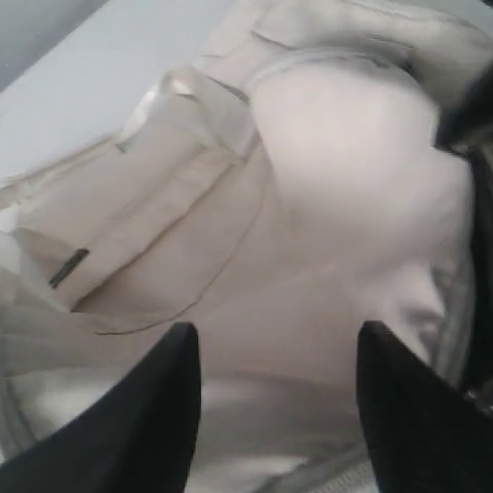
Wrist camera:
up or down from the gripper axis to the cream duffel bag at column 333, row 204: Down
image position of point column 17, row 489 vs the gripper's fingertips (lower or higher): Lower
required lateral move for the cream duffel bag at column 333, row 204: Right
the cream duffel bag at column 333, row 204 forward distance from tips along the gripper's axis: 207 mm
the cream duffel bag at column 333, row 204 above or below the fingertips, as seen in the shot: Above
